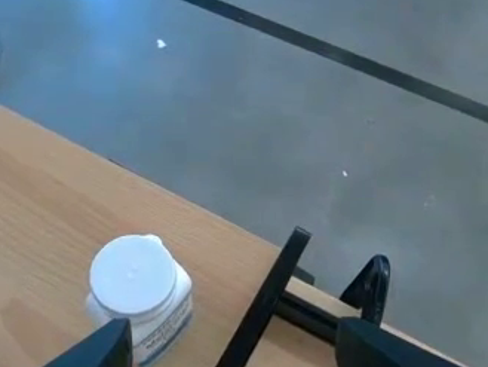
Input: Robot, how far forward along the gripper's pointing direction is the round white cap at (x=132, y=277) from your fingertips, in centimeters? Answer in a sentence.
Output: Looking down the gripper's axis, the fingertips are behind the round white cap at (x=132, y=277) by 10.7 cm.
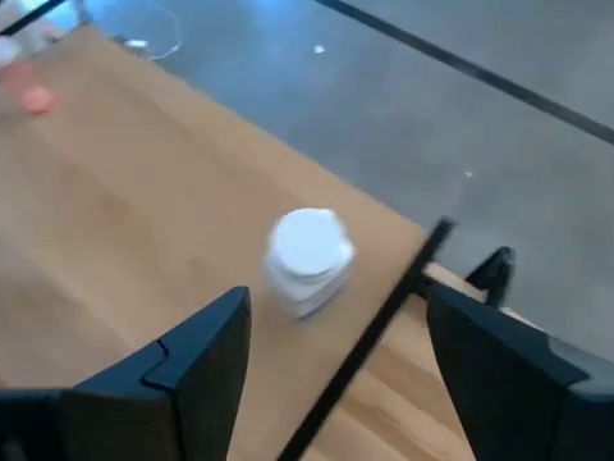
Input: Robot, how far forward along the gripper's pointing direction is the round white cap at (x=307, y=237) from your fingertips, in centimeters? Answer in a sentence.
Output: Looking down the gripper's axis, the fingertips are behind the round white cap at (x=307, y=237) by 11.2 cm.
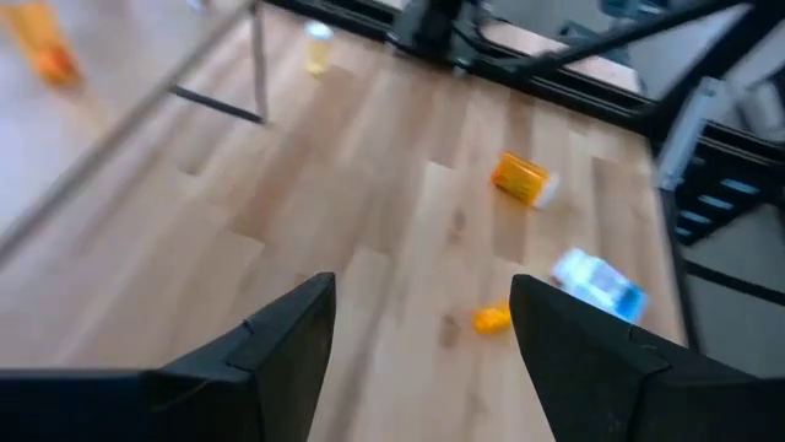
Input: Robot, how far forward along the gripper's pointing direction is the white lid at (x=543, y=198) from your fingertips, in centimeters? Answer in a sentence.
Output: Looking down the gripper's axis, the fingertips are behind the white lid at (x=543, y=198) by 34.8 cm.
